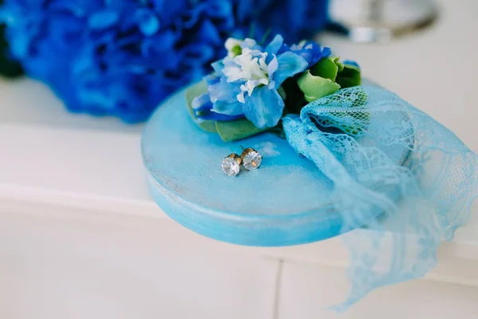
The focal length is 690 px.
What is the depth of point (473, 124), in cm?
30.3
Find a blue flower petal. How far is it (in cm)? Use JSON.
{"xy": [207, 110], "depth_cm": 26.0}
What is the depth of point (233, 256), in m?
0.278
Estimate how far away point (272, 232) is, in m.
0.230
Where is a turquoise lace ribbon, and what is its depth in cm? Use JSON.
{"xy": [387, 180], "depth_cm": 22.6}
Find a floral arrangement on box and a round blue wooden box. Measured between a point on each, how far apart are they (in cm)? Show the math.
Floral arrangement on box: pixel (267, 84), depth ~ 24.4 cm
Round blue wooden box: pixel (242, 195), depth ~ 23.6 cm
Offset across the image ~ 4.0 cm
Depth offset = 24.4 - 23.6 = 0.8 cm
Total distance = sqrt(offset across the image**2 + depth offset**2) = sqrt(4.0**2 + 0.8**2) = 4.1 cm
